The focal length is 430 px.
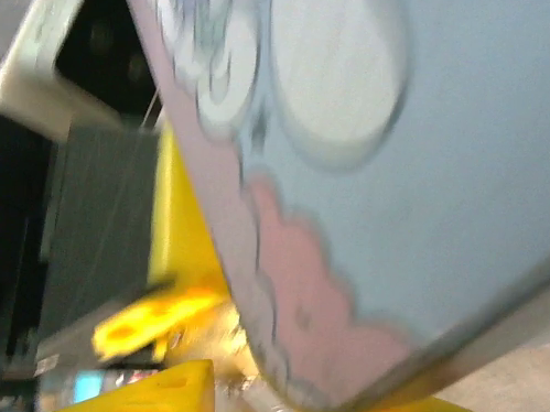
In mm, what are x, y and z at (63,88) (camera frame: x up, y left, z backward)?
(38, 68, -135)

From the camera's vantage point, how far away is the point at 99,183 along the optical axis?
98 mm

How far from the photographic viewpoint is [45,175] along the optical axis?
120 mm

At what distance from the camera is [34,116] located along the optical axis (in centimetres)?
14.4

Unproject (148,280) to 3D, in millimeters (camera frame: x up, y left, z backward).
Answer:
(-15, 25, -83)

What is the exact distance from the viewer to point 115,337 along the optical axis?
0.099 m

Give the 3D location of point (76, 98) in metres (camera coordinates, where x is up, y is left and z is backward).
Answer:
(0.036, 0.066, -0.139)

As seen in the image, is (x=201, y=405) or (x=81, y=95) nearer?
(x=201, y=405)

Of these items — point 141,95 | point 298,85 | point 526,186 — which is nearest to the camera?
point 526,186

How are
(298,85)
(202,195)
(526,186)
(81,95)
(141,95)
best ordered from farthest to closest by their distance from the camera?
(141,95)
(81,95)
(202,195)
(298,85)
(526,186)

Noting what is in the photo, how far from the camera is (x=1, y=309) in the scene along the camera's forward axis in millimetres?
108

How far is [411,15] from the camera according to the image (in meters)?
0.045

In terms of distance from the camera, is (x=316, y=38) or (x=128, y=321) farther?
(x=128, y=321)

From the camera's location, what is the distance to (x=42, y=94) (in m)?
0.139

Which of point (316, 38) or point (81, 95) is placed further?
point (81, 95)

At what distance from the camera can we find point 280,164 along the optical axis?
61mm

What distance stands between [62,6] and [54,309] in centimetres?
9.9

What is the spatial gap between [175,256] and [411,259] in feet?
0.169

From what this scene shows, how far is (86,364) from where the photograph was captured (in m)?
0.106

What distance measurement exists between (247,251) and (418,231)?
30mm

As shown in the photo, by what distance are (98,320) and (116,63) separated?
98 mm

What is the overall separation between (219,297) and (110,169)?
0.039 metres

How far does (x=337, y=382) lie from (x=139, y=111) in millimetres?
135
